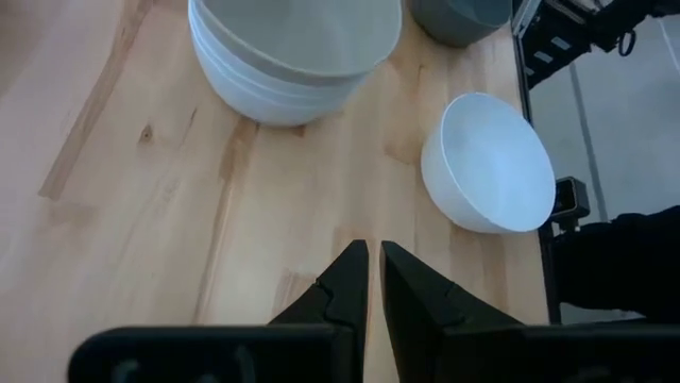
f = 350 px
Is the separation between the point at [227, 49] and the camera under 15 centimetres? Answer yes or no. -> no
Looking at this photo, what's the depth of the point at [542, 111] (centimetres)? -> 203.0 centimetres
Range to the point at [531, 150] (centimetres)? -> 40.0 centimetres
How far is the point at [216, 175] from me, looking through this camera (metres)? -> 0.288 metres
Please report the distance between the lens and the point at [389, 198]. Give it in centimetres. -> 35.5 centimetres
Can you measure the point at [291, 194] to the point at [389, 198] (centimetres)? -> 10.4 centimetres
